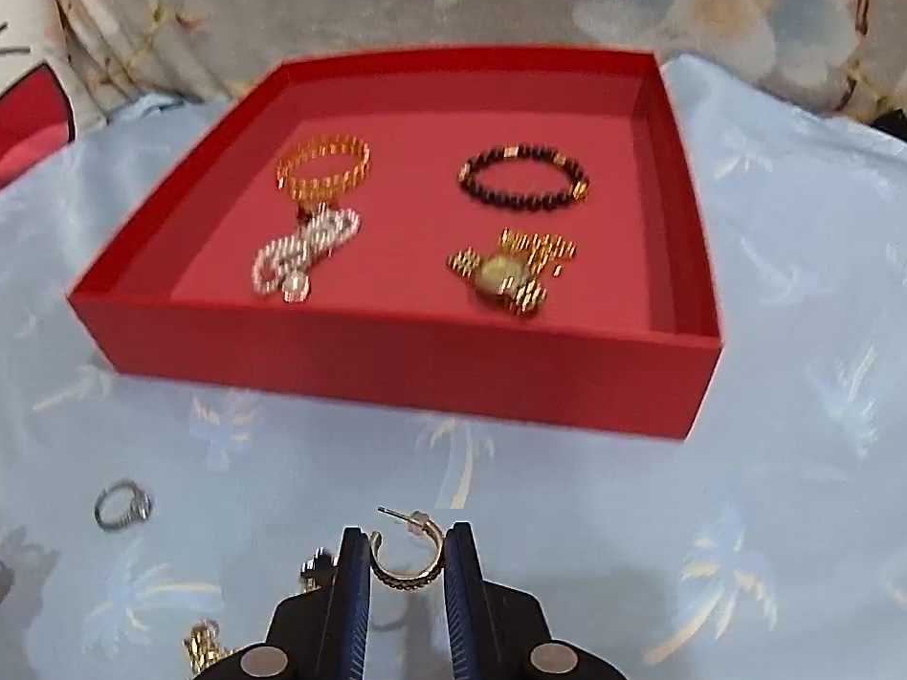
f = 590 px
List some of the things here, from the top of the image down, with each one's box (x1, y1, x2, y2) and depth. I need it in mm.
- red box: [71, 47, 721, 437], 159 mm
- gold bangle: [276, 135, 370, 208], 313 mm
- black bead bracelet: [458, 145, 589, 211], 276 mm
- gold jewelry piece: [449, 230, 577, 317], 232 mm
- silver ring: [94, 479, 153, 532], 195 mm
- gold jewelry piece: [183, 620, 231, 679], 158 mm

